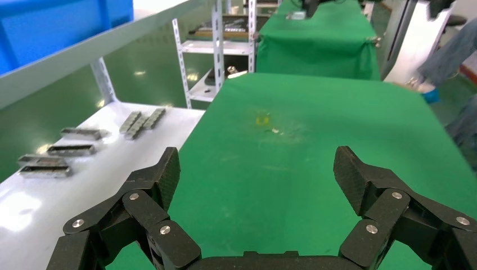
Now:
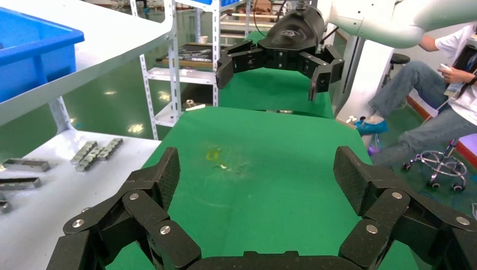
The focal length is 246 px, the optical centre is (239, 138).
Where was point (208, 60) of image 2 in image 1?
[242, 30]
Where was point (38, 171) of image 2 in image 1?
[91, 139]
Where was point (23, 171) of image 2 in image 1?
[79, 139]
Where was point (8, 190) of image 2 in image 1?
[68, 156]
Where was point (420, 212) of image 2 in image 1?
on the gripper
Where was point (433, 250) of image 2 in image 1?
on the gripper
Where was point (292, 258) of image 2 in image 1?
on the gripper
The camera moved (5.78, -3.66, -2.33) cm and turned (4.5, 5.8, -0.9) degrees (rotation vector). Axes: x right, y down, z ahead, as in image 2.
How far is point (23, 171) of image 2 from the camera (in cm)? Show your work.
Same point in image 1: (79, 139)
Lens distortion: small
With the camera's turn undone = (79, 139) rotated by (-4.5, -5.8, 0.9) degrees = (40, 156)
Shift in x = 40 - 23 = 17 px
Pixels from centre = 40 - 239 = -199 px
Depth = (focal length * move right - pixels from centre * move ahead) / shift = (246 * 5.78 - (-199) * (-2.33)) / 17 = (1421.88 - 463.67) / 17 = 958.21 / 17 = 56.4 cm
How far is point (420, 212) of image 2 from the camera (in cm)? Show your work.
Same point in image 1: it moves with the camera, so can't triangulate
Estimated depth ≈ 10.1 cm
